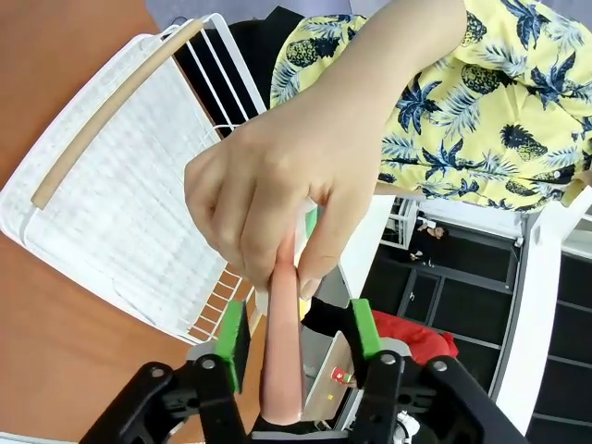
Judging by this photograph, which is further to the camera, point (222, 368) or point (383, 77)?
point (383, 77)

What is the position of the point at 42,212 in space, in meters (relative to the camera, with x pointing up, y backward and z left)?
(0.017, -0.312, 0.295)

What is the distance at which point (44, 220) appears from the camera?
12.50 inches

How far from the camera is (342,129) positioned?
0.623 feet

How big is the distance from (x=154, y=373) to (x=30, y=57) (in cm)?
36.6

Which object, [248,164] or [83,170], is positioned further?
[83,170]

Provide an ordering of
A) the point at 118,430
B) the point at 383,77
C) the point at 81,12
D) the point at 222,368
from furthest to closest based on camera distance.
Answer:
the point at 81,12 > the point at 383,77 > the point at 222,368 > the point at 118,430

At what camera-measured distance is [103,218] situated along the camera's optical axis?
0.396m

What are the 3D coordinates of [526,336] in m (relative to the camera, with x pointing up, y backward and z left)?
(-1.545, -3.778, -3.274)

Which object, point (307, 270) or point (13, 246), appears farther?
point (13, 246)

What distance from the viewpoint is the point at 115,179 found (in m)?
0.400

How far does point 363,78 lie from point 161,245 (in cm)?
41.8

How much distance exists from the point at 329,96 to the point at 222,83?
1.348 ft

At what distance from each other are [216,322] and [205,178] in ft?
1.820

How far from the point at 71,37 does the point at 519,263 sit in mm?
5941

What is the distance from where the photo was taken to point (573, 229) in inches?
159.54

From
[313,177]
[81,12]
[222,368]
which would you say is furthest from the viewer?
[81,12]

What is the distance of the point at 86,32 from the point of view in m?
0.296

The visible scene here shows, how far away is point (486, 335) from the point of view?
14.042 feet

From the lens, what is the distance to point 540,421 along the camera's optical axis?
3.175 m

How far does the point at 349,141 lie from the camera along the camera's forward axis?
191 mm

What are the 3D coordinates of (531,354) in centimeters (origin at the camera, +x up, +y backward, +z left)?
(-178.4, -362.6, -329.7)

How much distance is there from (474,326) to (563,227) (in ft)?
6.842
